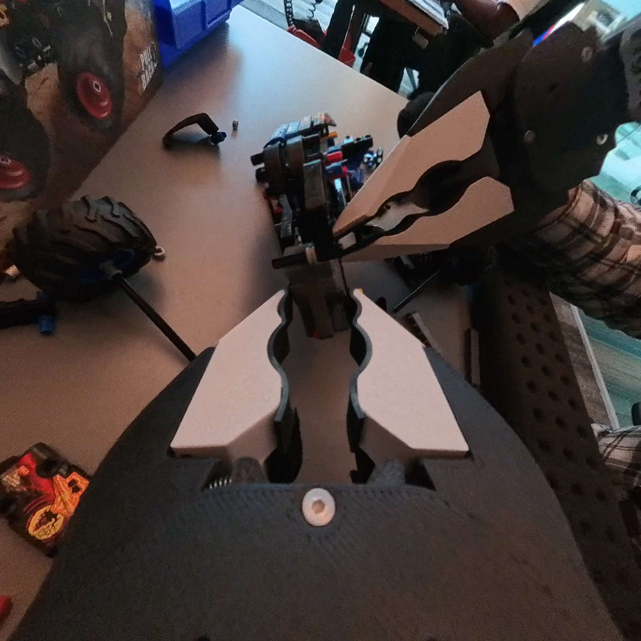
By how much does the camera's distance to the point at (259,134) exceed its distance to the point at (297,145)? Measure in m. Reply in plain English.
How much farther the point at (259,134) is than the point at (297,145) from the camera: 0.149 metres.
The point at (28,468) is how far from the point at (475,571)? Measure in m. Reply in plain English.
The distance from the point at (475,571) to the point at (28,468) is 0.160 metres.
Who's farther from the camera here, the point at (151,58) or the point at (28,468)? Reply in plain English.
Looking at the point at (151,58) and the point at (28,468), the one further back is the point at (151,58).
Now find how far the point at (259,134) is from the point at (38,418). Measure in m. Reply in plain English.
The direct distance between the point at (38,418) and the point at (259,134) works out to 0.286 metres.
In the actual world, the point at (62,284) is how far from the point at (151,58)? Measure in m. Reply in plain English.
As the crow flies, the point at (62,284) to the point at (151,58) is 0.226 metres.
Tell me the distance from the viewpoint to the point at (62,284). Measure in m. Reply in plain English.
Measured from the camera, the point at (62,284) is 0.126 metres away.
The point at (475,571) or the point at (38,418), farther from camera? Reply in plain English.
Comparing the point at (38,418) and the point at (475,571), the more distant object is the point at (38,418).
